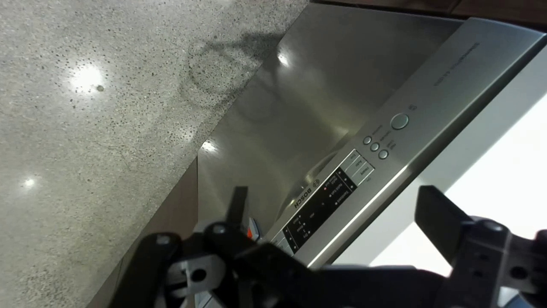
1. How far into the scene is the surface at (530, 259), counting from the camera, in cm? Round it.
11
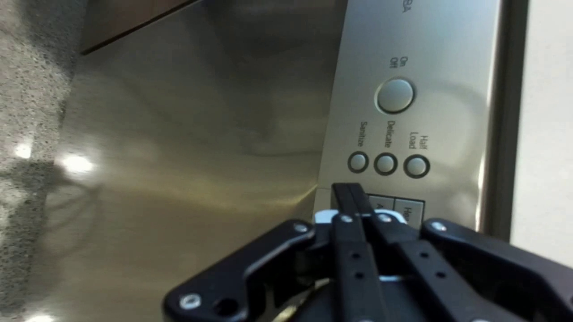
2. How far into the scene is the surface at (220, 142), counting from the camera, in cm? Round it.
32
